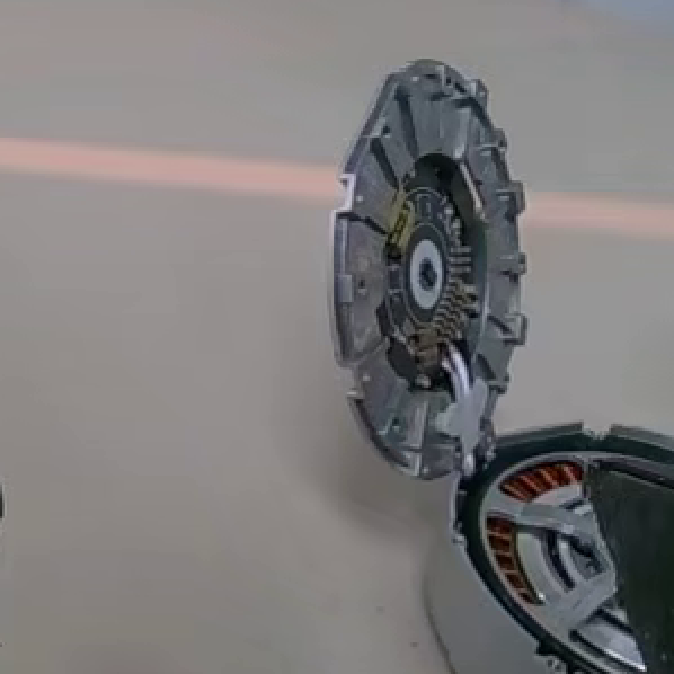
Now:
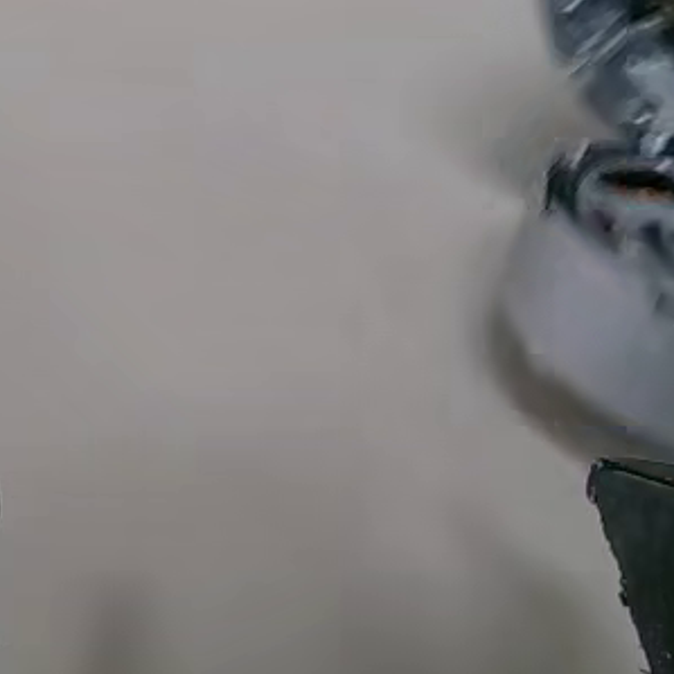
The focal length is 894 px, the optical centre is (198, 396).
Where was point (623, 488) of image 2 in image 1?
on the gripper
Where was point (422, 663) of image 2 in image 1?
out of view
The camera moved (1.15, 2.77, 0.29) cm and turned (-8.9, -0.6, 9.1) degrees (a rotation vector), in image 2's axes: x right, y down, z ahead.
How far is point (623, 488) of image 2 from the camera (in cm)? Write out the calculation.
In image 1: it moves with the camera, so can't triangulate
Depth ≈ 9.9 cm
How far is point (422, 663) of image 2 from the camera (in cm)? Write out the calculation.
In image 1: out of view, so can't triangulate
Depth ≈ 13.2 cm
